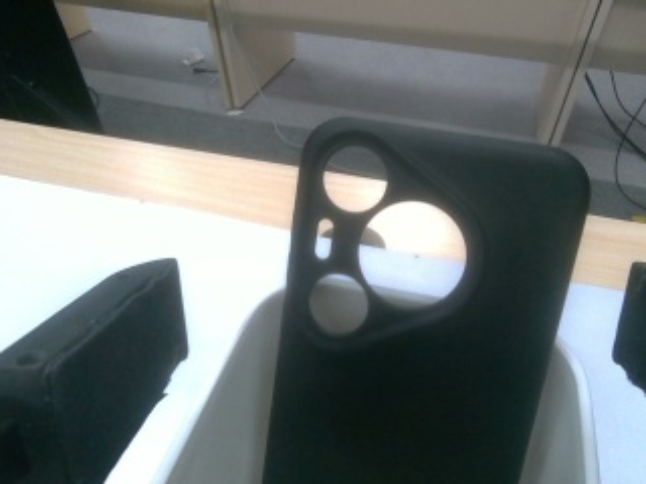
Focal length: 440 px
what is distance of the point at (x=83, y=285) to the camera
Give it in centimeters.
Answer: 28
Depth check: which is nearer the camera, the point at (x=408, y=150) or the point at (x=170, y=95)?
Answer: point at (x=408, y=150)
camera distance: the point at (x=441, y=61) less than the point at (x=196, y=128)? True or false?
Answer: False
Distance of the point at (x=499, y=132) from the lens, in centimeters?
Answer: 160
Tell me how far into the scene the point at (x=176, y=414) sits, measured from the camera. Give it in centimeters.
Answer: 22
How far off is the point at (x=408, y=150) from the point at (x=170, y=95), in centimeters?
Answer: 196
